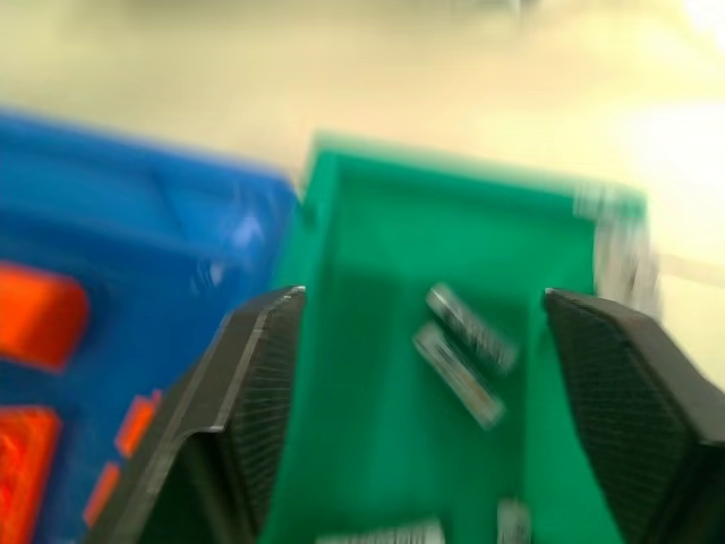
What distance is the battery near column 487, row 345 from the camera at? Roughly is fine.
20 centimeters
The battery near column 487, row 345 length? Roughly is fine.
5 centimeters
